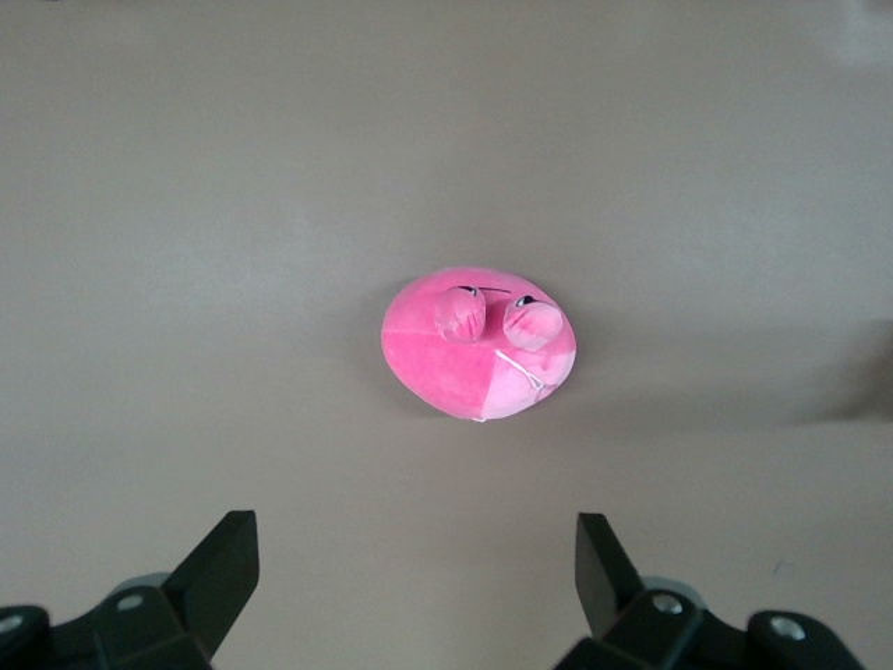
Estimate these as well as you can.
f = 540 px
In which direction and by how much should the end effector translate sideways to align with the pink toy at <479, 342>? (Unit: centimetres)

3 to the right

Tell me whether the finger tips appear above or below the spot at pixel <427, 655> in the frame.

above

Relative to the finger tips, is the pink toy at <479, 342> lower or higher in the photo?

higher

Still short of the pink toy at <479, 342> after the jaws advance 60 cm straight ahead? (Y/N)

N

